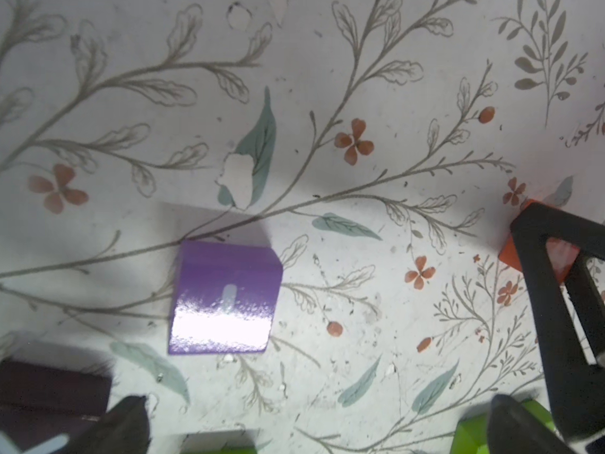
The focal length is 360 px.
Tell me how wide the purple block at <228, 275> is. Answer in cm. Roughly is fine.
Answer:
3cm
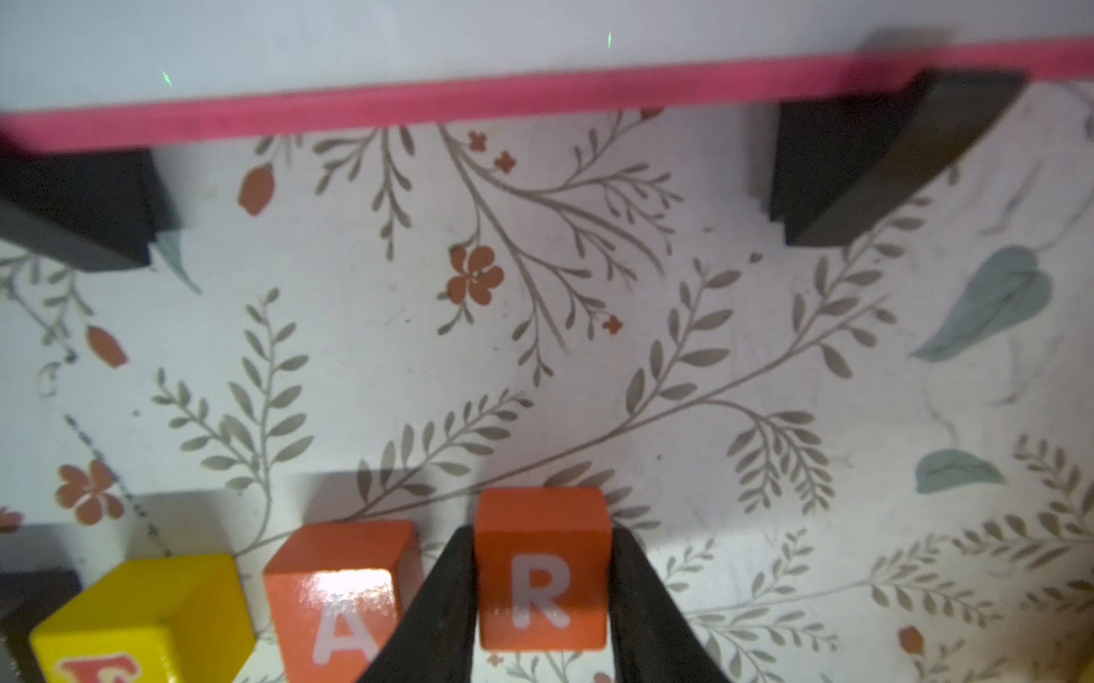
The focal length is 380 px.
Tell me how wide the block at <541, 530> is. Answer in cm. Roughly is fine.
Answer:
3cm
